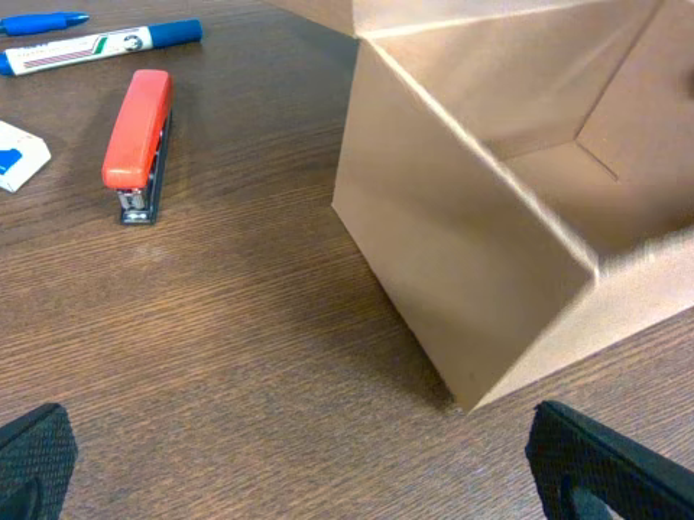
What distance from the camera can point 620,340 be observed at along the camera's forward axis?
249mm

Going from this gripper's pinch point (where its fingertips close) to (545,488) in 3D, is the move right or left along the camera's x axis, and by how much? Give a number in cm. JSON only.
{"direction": "right", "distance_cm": 4.8}

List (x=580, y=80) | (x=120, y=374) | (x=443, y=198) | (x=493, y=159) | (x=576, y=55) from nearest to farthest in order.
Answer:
(x=493, y=159) < (x=443, y=198) < (x=120, y=374) < (x=576, y=55) < (x=580, y=80)

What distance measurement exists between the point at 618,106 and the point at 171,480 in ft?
1.057

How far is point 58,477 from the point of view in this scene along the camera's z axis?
0.280 feet

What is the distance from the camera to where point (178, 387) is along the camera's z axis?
0.645 ft

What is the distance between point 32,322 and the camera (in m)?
0.200

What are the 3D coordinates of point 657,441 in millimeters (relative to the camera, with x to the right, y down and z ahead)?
(139, 82, 222)

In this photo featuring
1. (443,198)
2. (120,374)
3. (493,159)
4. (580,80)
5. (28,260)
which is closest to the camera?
(493,159)

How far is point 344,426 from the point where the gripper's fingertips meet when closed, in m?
0.112

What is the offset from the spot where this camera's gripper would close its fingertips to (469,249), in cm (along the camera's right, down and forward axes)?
(5.2, -3.8, 7.5)

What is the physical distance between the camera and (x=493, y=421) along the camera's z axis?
21.4 centimetres

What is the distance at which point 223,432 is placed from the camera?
0.190 meters

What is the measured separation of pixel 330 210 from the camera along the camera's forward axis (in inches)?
10.56

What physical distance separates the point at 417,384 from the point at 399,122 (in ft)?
0.380

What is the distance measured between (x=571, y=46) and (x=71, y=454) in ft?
0.936

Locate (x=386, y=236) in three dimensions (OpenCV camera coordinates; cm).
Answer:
(1.8, -1.1, 22.1)

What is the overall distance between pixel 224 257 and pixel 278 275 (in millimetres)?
29

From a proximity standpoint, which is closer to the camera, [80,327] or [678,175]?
[80,327]

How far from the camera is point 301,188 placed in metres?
0.274

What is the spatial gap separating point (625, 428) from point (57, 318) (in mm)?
264

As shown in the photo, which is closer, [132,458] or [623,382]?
[132,458]

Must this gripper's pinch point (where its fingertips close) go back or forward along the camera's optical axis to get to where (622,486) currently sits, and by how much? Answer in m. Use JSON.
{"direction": "back", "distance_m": 0.021}

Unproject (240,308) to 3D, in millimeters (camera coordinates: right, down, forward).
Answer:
(-51, 23, 223)

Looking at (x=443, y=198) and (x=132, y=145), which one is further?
(x=132, y=145)

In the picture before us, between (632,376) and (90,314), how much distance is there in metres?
0.261

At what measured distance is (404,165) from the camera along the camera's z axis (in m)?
0.191
